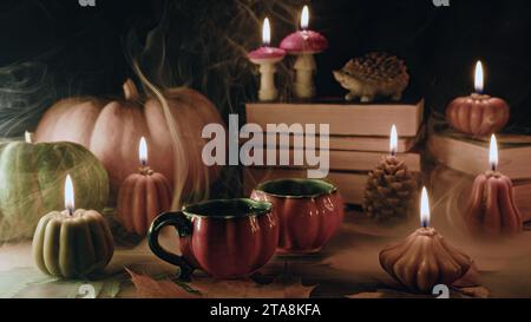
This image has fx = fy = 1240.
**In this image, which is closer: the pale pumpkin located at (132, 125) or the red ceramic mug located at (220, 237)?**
The red ceramic mug

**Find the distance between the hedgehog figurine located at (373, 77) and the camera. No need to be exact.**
~1367 millimeters

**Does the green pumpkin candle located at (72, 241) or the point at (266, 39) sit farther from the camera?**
The point at (266, 39)

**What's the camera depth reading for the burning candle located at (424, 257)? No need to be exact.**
~1157 millimeters

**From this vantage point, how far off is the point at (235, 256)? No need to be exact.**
~1166 millimeters

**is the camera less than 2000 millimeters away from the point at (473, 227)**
Yep

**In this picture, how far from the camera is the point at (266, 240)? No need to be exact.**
~1176 millimeters

